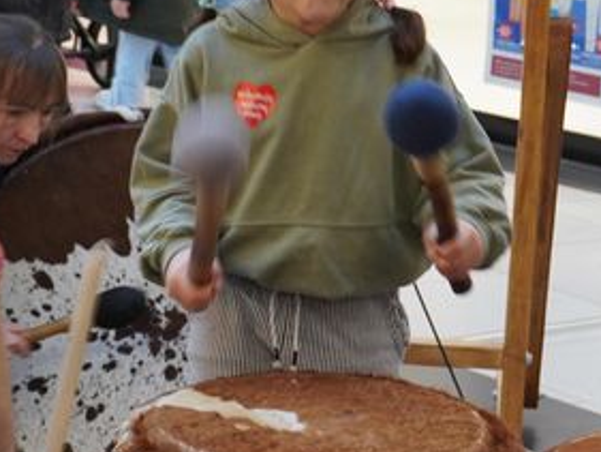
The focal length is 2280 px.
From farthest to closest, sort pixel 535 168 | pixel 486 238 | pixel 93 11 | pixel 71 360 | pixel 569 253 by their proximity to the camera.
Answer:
pixel 93 11
pixel 569 253
pixel 535 168
pixel 486 238
pixel 71 360

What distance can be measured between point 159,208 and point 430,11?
5.82 meters

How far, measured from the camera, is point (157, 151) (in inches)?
116

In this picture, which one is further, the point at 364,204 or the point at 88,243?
the point at 88,243

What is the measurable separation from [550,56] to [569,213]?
3236 mm

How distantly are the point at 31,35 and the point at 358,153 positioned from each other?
79cm

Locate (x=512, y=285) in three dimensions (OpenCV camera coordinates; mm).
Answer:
(333, 95, 3586)

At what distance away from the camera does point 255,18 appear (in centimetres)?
299

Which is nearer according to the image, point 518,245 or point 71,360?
point 71,360

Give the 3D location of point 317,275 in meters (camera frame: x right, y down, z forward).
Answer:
(0.02, 0.06, 2.88)

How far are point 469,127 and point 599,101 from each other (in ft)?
14.9

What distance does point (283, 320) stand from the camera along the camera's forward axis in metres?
2.95

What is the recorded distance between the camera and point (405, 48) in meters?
2.96

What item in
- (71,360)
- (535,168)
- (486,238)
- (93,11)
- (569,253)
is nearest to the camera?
(71,360)

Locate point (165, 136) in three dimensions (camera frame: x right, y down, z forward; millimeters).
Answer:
(-173, -116, 2954)

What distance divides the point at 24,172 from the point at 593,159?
4.30 meters

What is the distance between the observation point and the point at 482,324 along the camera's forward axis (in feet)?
18.4

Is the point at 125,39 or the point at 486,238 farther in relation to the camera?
the point at 125,39

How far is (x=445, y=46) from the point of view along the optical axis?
27.8ft

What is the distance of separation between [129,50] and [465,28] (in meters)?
1.67

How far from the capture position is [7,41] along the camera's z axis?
11.4 ft

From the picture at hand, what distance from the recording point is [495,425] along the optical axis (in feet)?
8.70

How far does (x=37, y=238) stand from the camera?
3.56 meters
